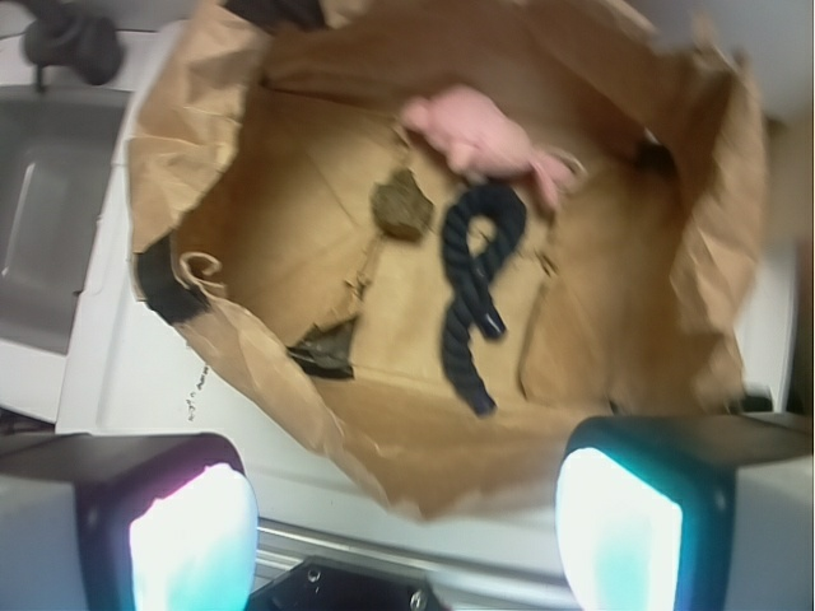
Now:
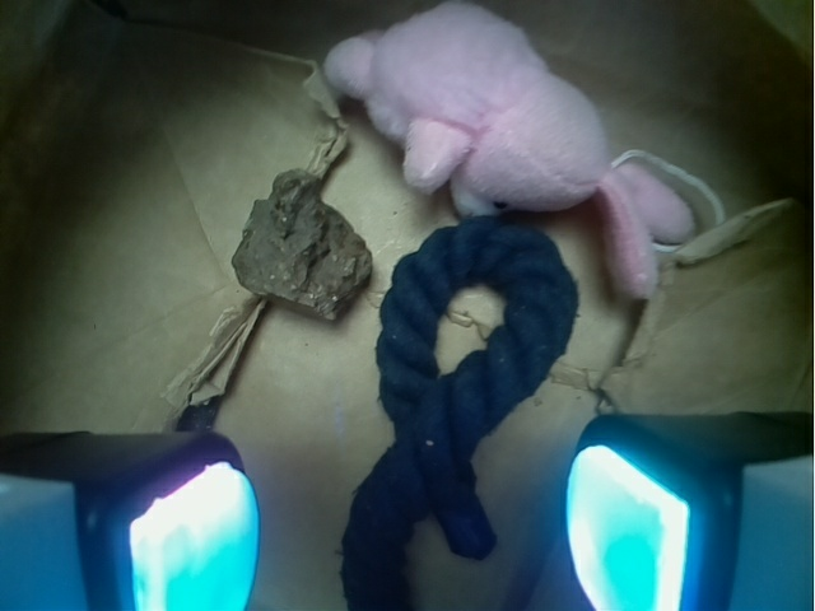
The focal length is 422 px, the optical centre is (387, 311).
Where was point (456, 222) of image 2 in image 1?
[467, 188]
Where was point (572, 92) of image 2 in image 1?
[515, 125]
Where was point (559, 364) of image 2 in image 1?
[522, 246]
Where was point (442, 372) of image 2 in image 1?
[474, 256]
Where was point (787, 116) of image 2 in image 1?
[610, 123]
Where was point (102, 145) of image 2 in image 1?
[270, 162]
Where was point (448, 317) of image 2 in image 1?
[469, 232]
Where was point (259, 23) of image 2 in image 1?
[354, 93]
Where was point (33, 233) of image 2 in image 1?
[233, 214]
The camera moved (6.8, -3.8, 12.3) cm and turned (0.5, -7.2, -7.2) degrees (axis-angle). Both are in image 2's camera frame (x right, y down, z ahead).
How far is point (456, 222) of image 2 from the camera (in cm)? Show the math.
Same point in image 1: (467, 188)
Lens distortion: small
Without the rotation = (467, 188) rotated by (-0.5, 7.2, 7.2) degrees = (538, 203)
Disparity in x = 538 - 456 = 82 px
Pixels from centre = 538 - 387 = 151 px
Depth = (focal length * move right - pixels from centre * move ahead) / disparity = (422 * 6.8 - 151 * 12.3) / 82 = (2869.6 - 1857.3) / 82 = 1012.3 / 82 = 12.3 cm
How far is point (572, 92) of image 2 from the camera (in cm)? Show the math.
Same point in image 1: (515, 125)
Lens distortion: too large to triangulate
Estimated depth ≈ 9.5 cm
